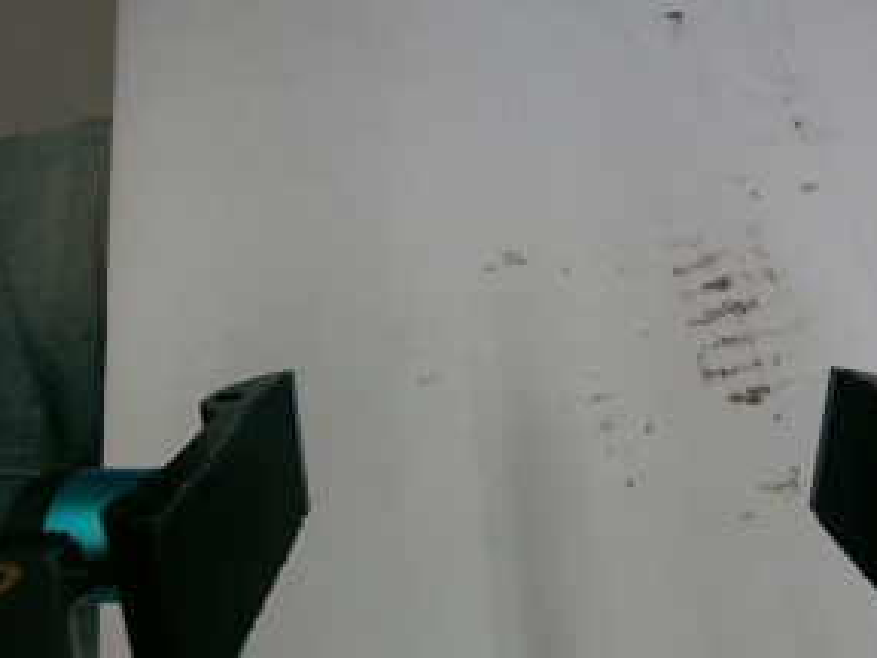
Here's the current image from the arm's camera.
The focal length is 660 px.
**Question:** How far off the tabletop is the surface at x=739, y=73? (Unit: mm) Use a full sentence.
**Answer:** Relative to the tabletop, the height of the surface at x=739, y=73 is 0 mm.

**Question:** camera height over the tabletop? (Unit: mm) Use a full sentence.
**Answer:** The lens's height over the tabletop is 236 mm.

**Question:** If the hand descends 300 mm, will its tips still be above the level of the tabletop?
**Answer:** no

